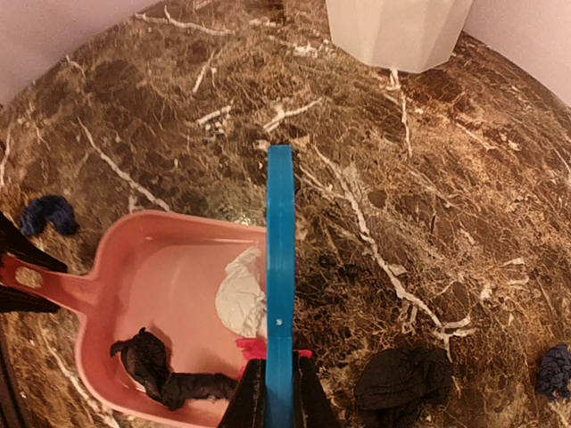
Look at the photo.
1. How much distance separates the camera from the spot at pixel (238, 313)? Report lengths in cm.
18.8 cm
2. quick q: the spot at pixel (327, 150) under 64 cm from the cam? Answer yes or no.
yes
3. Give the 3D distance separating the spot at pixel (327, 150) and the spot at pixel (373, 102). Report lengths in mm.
79 mm
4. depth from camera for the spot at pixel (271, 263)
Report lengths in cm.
8.1 cm
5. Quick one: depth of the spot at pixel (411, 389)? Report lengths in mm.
151 mm
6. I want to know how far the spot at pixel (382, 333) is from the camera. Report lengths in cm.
18.7 cm
